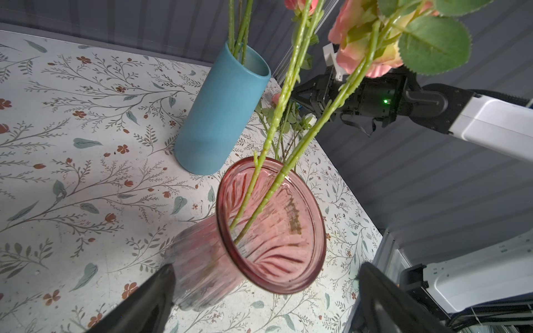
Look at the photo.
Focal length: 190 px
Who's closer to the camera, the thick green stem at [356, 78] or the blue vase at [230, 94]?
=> thick green stem
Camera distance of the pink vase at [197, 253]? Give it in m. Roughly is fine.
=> 0.19
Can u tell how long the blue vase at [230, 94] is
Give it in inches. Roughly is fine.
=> 9
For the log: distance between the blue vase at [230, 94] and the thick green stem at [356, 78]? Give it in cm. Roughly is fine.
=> 16
